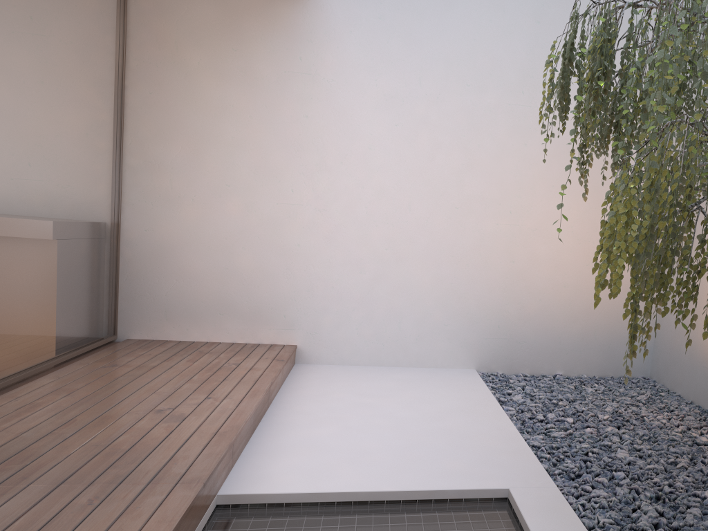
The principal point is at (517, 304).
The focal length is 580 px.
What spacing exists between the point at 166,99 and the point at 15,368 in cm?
190

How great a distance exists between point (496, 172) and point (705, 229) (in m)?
2.77

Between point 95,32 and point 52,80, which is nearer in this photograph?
point 52,80

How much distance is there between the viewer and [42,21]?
9.15 ft

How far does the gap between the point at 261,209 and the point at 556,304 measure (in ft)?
7.39

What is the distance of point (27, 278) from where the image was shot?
2829 millimetres

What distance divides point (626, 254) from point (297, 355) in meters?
3.21

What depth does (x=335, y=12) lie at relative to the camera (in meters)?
3.93

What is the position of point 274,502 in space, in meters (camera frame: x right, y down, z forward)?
(-0.90, 0.74, 2.18)

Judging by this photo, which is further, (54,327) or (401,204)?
(401,204)

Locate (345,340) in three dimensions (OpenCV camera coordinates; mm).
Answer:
(-1248, 259, 4226)

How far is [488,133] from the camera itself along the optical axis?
4.27 metres

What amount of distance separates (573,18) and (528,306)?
2.44 m

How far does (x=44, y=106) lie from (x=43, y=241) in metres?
0.67

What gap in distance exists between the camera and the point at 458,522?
2.18m

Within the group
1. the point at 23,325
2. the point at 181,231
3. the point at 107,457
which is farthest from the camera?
the point at 181,231

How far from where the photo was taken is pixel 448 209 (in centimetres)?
428

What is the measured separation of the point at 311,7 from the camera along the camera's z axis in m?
3.89

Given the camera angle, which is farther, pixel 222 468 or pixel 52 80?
pixel 52 80

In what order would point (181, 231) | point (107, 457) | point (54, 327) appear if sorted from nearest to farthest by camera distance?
point (107, 457), point (54, 327), point (181, 231)

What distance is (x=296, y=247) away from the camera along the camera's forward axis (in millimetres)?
4065

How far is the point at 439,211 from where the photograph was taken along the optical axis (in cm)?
426

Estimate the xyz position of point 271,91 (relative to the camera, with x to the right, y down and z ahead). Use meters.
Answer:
(-1.68, -1.43, 3.90)
